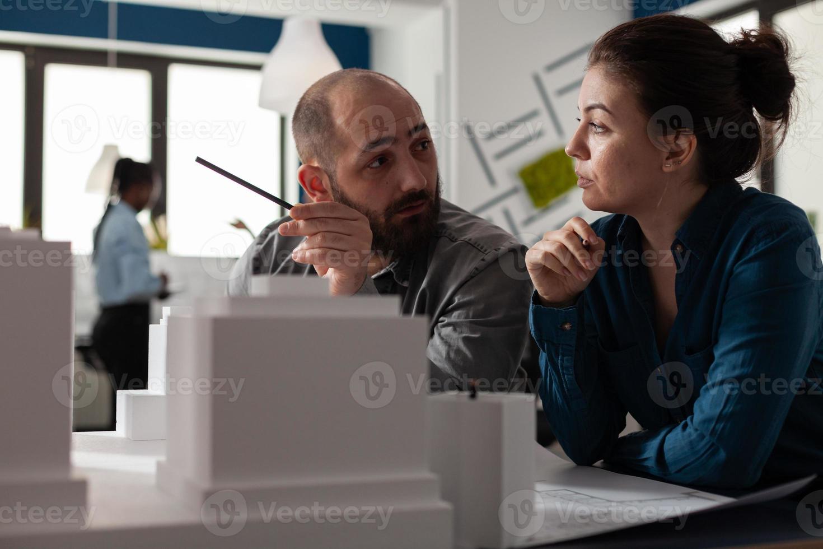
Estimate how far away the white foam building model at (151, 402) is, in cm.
108.1
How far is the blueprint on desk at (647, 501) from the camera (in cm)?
73.8
